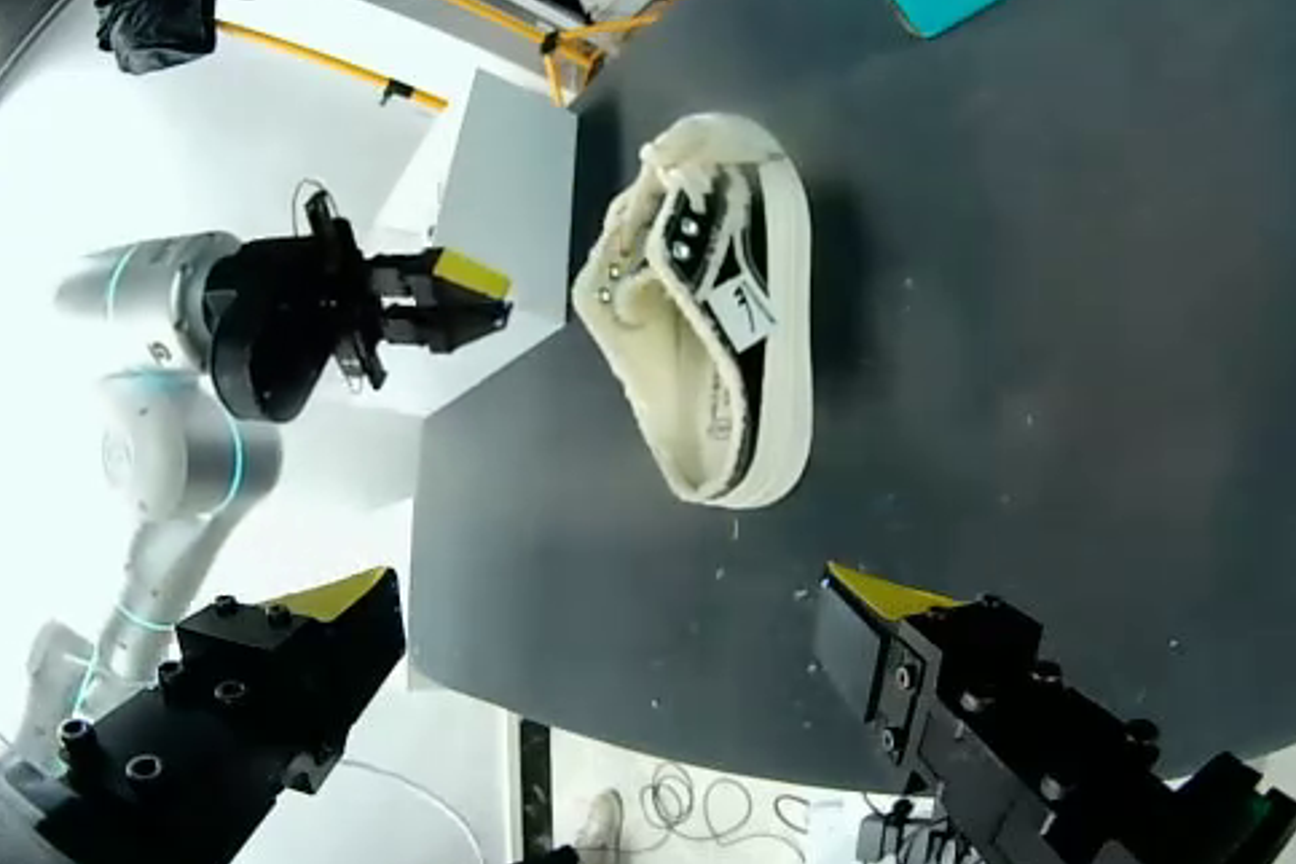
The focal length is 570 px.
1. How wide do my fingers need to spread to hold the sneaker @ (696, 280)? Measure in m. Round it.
0.12 meters.
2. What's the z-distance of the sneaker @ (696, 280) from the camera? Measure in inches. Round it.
11 inches.
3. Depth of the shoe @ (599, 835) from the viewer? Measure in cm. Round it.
126 centimeters.
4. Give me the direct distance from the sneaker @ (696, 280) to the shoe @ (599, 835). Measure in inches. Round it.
67 inches.
